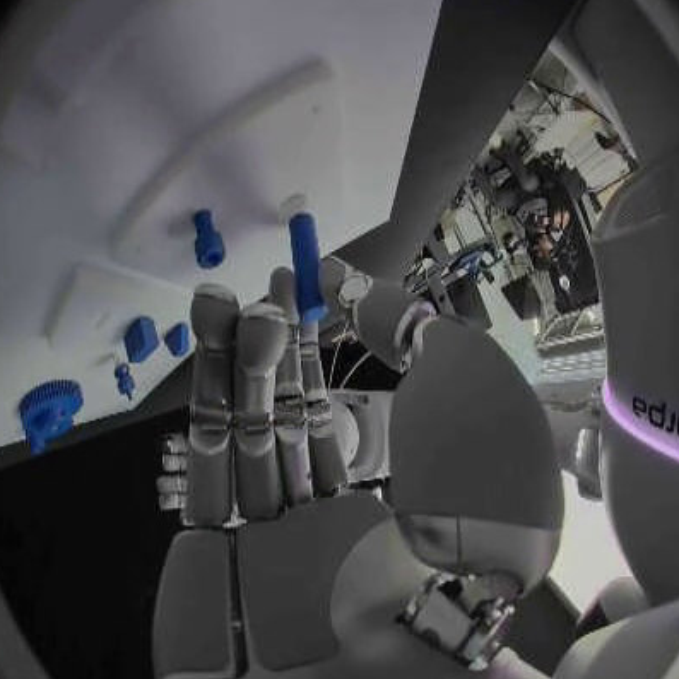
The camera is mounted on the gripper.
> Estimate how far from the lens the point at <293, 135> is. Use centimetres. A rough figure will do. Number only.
9
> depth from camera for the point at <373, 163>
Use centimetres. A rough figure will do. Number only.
14
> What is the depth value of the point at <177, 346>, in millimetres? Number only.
156
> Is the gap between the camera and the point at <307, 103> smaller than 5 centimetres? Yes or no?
No
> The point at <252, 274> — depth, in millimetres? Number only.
179
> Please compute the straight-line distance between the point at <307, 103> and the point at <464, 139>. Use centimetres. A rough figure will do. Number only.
15
